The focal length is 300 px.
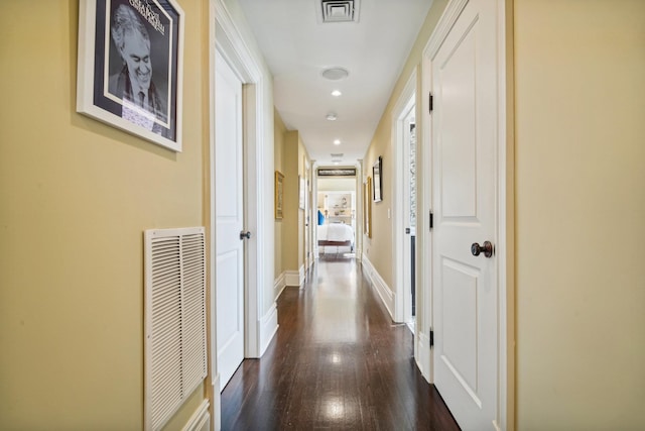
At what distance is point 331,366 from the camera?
80.1 inches

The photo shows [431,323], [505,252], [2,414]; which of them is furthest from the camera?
[431,323]

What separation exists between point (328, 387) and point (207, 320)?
2.94 feet

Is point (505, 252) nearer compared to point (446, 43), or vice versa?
point (505, 252)

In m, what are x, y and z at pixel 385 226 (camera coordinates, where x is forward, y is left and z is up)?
(3.75, -0.80, -0.14)

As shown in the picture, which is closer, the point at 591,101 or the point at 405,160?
the point at 591,101

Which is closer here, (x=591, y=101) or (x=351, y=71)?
(x=591, y=101)

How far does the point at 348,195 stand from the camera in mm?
11234

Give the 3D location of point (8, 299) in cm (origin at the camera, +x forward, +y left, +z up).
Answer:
(55, 58, -15)

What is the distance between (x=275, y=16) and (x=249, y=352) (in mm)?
2323

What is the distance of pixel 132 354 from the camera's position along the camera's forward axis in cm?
87

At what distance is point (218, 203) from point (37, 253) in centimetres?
113

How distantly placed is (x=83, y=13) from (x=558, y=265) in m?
1.36

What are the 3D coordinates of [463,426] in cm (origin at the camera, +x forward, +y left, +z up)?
(139, -66, -99)

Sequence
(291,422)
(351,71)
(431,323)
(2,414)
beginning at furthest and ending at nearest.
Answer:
(351,71), (431,323), (291,422), (2,414)

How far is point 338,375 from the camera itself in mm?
1915

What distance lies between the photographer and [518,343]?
3.35ft

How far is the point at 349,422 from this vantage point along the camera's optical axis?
147 centimetres

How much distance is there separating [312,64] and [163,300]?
7.36ft

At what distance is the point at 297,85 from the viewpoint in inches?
116

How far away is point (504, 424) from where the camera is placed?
3.50ft

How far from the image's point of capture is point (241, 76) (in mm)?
2102

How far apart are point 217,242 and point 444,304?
1333mm
